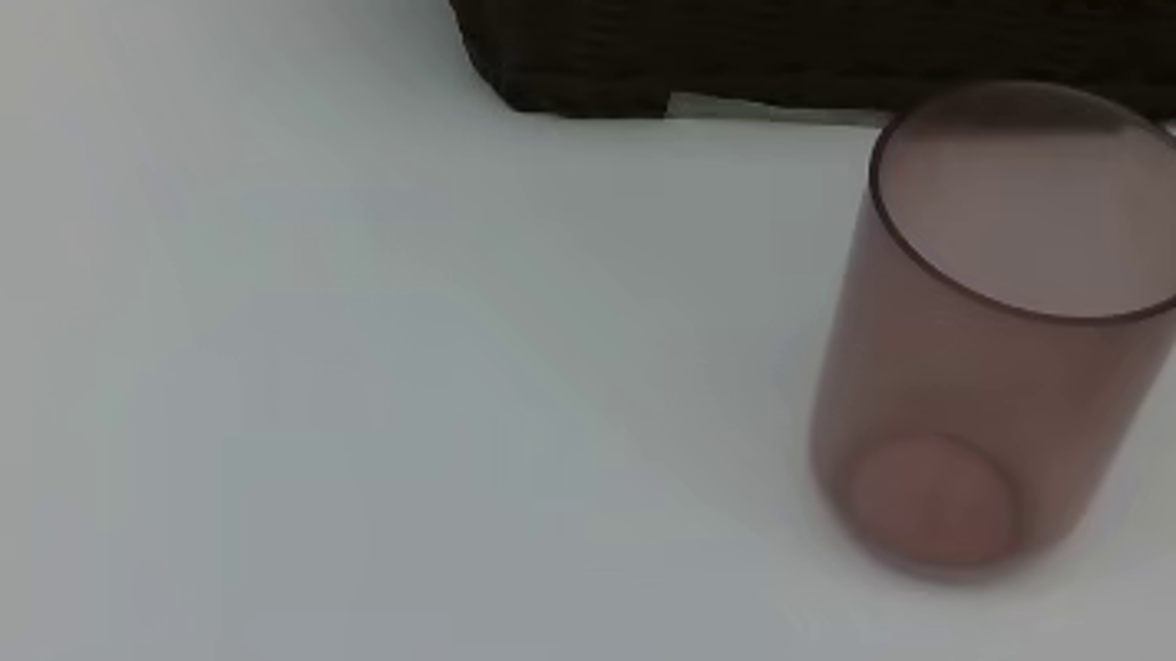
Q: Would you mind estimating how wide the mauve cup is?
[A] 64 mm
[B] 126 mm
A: [A]
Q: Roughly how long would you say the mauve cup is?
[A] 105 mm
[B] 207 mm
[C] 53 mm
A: [A]
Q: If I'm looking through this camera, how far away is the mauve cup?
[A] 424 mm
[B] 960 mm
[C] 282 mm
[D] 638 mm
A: [A]
